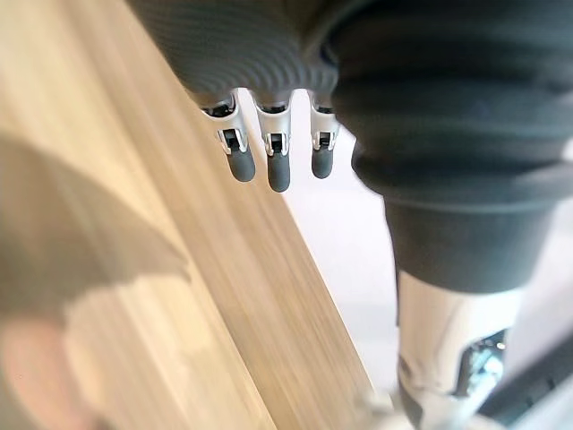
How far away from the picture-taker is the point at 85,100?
0.402ft

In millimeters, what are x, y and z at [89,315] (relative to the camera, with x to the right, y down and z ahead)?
(-79, 37, 104)

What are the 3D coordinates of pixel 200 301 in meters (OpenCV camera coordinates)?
(-0.043, 0.037, 0.123)

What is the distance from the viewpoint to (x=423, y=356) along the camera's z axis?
0.074 m

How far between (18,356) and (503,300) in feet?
0.536

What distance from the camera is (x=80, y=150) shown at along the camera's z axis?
11.8 cm

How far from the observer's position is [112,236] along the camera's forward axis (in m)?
0.110

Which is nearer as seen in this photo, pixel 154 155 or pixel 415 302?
pixel 415 302

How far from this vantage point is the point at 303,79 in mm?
72

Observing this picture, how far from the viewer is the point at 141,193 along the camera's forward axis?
0.115 meters

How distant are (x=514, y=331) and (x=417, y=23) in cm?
30.8

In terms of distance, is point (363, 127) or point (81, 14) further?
point (81, 14)

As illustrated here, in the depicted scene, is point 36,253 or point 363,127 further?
point 36,253

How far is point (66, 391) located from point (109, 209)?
74mm

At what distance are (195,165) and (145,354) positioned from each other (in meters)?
0.086

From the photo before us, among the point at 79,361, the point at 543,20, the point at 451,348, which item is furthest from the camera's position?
the point at 79,361

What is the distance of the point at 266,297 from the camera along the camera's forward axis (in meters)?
0.128

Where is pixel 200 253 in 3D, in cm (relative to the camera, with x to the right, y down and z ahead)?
(-4.2, 1.5, 12.0)

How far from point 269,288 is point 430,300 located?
8.0 cm

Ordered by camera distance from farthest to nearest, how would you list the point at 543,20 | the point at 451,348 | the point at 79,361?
the point at 79,361 > the point at 451,348 > the point at 543,20

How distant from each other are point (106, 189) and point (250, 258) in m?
0.066

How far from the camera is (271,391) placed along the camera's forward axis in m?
0.128

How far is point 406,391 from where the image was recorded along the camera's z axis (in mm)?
83
